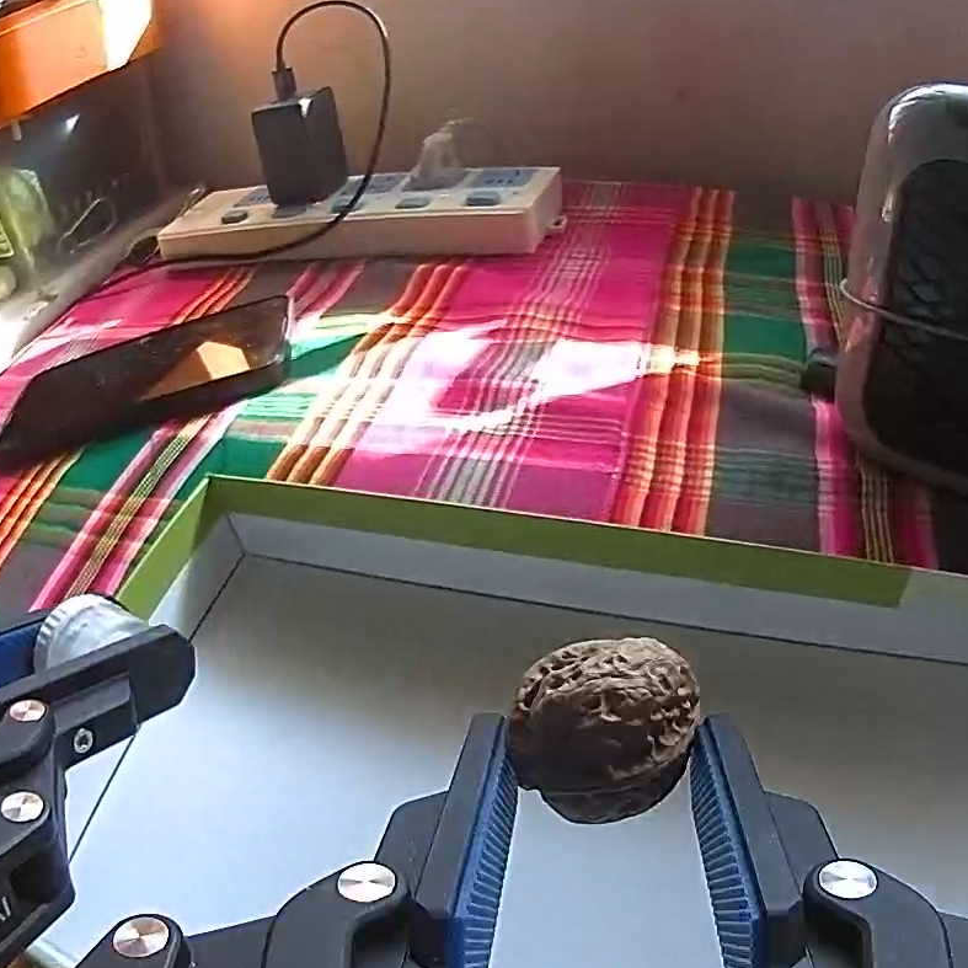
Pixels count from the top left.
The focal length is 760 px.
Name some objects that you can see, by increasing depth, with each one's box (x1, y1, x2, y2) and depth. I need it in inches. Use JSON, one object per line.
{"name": "white bottle cap", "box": [33, 594, 148, 672], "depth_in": 5.2}
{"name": "white power strip", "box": [156, 167, 562, 262], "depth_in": 14.2}
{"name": "black power adapter", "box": [252, 64, 349, 204], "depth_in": 14.4}

